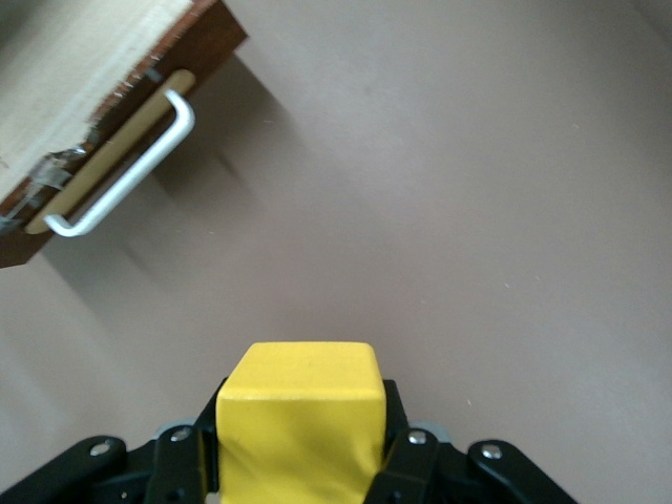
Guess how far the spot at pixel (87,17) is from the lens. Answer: 36.8 centimeters
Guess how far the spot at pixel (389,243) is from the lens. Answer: 47.5 centimeters
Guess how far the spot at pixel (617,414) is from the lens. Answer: 45.8 centimeters
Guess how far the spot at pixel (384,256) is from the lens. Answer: 47.6 centimeters
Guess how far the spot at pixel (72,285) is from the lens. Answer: 52.6 centimeters
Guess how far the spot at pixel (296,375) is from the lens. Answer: 12.3 centimeters
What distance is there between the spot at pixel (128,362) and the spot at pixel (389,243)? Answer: 37.0 centimeters
